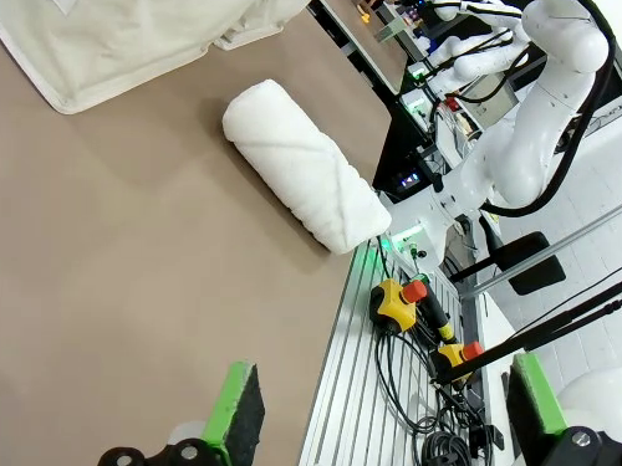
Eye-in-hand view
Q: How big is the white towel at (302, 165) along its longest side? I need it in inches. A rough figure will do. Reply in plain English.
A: I'd put the white towel at (302, 165) at 8 in.
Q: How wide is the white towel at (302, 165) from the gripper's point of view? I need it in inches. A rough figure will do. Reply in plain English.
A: About 3 in across.
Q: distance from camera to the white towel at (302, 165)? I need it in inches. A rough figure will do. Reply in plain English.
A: 18 in, roughly.
